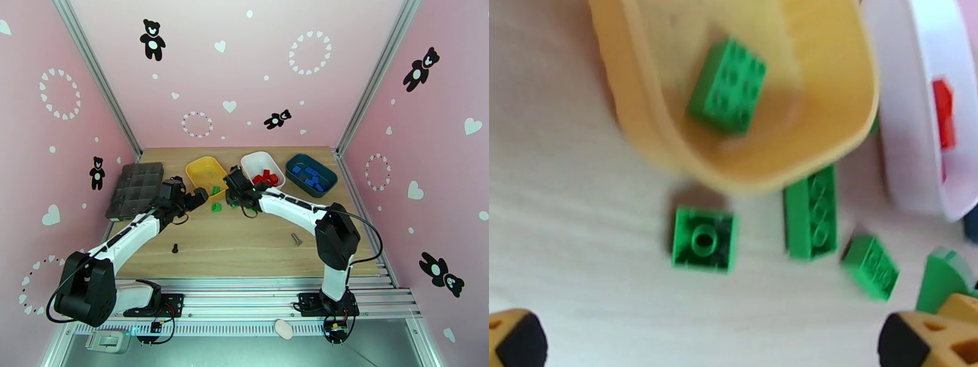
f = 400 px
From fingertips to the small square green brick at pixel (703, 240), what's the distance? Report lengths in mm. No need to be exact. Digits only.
118
